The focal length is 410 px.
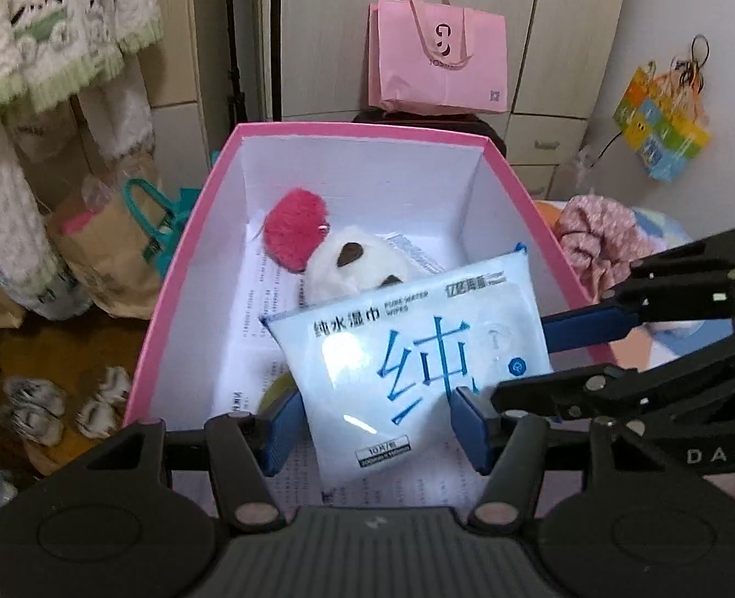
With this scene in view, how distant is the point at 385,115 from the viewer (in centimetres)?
88.6

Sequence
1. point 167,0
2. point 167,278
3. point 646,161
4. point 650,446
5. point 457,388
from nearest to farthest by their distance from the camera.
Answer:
point 650,446
point 457,388
point 167,278
point 167,0
point 646,161

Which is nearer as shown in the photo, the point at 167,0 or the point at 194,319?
the point at 194,319

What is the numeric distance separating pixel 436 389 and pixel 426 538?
0.110 m

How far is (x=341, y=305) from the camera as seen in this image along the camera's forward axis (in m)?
0.158

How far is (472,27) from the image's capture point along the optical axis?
76.6cm

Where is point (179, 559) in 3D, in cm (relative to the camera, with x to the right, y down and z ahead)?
(-2.7, 3.7, 4.5)

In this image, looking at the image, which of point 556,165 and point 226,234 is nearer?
point 226,234

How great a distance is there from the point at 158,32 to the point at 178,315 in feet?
2.706

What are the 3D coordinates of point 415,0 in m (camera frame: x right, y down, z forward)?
(0.103, -0.658, 0.724)

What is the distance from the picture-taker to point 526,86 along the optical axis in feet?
3.295

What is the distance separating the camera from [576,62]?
966 millimetres

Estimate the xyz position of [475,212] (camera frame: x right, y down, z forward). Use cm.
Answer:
(9.1, -7.2, 33.1)

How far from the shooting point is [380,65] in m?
0.769

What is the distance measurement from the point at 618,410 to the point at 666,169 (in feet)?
3.454

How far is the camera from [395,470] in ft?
0.746

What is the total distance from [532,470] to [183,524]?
0.066 meters

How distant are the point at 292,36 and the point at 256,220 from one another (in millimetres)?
674

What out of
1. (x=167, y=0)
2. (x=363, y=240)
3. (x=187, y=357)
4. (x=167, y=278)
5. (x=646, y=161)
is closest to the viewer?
(x=167, y=278)

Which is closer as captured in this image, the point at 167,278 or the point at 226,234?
the point at 167,278

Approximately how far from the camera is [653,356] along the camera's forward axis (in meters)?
0.301

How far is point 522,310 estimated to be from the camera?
0.548 ft

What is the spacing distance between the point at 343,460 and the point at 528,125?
123.8 centimetres
